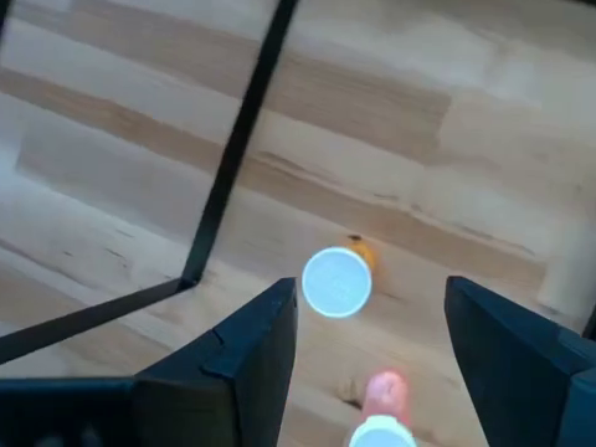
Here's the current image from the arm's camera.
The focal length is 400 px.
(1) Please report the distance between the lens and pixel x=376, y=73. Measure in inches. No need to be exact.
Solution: approx. 8 inches
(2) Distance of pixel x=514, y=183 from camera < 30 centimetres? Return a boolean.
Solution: true
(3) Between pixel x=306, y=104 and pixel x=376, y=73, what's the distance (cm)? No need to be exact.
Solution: approx. 4 centimetres
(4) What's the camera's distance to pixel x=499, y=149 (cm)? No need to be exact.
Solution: approx. 19 centimetres
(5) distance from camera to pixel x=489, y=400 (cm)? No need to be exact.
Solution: approx. 8 centimetres
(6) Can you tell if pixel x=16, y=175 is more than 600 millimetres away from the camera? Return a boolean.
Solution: false
